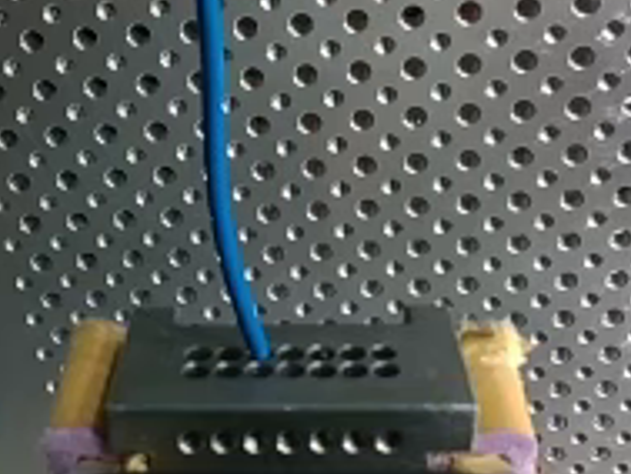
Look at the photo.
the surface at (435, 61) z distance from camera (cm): 36.8
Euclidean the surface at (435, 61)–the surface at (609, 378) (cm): 17.3
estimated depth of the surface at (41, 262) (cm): 42.8
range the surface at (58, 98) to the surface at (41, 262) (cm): 8.2
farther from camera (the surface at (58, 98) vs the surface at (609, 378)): surface at (609, 378)
